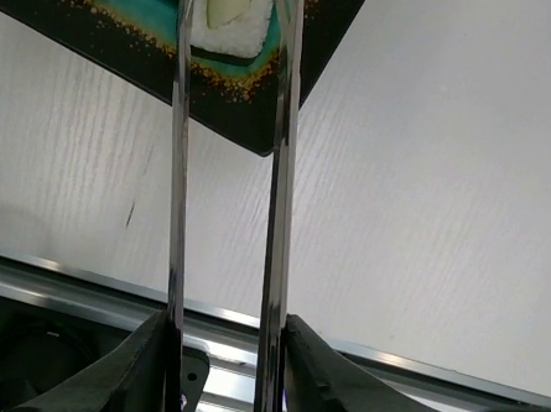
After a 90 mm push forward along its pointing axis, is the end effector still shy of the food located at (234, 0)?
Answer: yes
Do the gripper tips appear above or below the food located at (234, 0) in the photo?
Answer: below
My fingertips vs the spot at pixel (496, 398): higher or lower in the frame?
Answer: higher
